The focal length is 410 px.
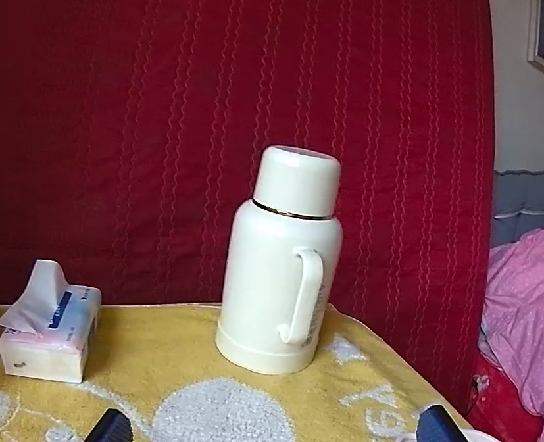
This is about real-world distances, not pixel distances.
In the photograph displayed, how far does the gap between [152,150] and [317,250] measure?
0.601 meters

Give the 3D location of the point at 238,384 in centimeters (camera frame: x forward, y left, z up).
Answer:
(40.3, 3.6, -17.2)

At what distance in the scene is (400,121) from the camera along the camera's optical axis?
3.536 feet

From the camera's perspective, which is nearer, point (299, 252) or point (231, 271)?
point (299, 252)

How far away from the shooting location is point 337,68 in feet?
3.346

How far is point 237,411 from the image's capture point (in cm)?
36.1

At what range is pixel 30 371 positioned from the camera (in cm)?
33.9

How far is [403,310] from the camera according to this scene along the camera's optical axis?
42.30 inches

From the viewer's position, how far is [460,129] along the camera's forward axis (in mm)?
1143

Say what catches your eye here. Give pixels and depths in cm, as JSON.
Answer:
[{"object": "flask", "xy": [278, 262], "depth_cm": 40.6}]

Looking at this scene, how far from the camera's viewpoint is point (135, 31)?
0.853 metres

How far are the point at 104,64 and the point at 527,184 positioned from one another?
161.4cm

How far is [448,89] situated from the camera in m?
1.130

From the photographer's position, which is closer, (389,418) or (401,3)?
(389,418)

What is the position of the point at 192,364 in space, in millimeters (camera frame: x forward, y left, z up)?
(428, 90, -158)

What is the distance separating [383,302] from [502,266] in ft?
2.076

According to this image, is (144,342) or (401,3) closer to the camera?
(144,342)

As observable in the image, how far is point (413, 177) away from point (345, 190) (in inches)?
8.71
